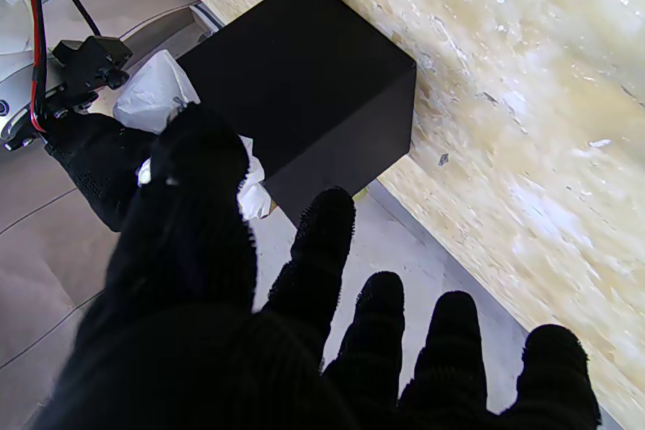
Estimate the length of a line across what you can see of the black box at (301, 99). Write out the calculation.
Actual size ≈ 13.2 cm
Opposite edges: (251, 137), (387, 38)
Apparent size = sqrt((387 - 251)^2 + (137 - 38)^2) = 168 px
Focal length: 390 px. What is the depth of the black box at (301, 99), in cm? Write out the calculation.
Depth = focal length * actual size / apparent size = 390 * 13.2 / 168 = 30.6 cm
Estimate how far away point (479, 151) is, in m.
0.31
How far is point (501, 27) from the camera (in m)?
0.21
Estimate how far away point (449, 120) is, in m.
0.32
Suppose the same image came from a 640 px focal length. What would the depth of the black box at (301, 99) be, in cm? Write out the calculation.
Depth = focal length * actual size / apparent size = 640 * 13.2 / 168 = 50.3 cm
